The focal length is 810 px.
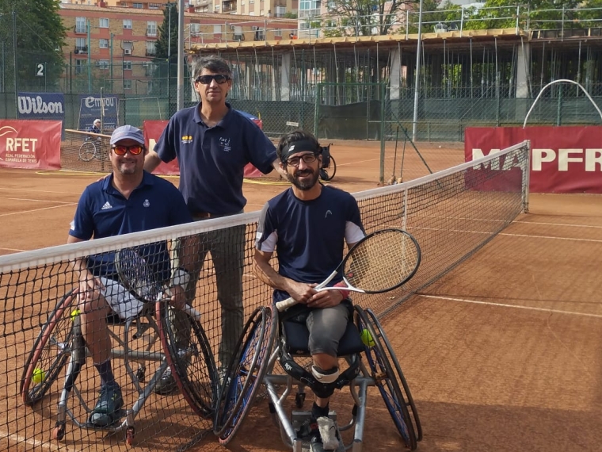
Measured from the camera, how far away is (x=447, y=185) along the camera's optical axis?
1062 centimetres

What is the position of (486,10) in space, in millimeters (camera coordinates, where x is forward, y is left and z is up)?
(48065, -10911, 12635)

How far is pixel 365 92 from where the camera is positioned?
141 feet

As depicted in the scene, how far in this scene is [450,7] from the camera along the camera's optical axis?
64863 mm

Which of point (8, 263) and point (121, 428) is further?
point (121, 428)

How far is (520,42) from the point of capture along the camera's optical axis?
41.3 m

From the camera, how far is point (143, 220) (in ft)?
15.0

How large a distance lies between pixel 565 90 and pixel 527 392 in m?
37.4

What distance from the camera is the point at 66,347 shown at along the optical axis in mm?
4368

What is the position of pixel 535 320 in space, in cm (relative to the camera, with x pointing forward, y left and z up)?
(703, -202, -82)

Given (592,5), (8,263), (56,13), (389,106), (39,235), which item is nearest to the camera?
(8,263)

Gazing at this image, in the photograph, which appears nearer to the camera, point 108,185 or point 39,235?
point 108,185

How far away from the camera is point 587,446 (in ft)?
14.4

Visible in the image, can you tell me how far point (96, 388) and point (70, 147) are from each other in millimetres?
20202

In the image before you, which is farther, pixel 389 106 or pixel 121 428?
pixel 389 106

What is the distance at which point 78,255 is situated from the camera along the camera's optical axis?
3.85 m

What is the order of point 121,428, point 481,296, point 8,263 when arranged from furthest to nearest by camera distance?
point 481,296
point 121,428
point 8,263

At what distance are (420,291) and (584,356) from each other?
7.42 feet

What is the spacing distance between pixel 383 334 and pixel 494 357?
6.99ft

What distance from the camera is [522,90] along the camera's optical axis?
42220 mm

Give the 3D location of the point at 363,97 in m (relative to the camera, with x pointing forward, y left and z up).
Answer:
(41.38, -3.15, 6.49)

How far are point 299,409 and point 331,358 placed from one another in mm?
1030

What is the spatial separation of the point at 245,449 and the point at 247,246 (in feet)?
6.73
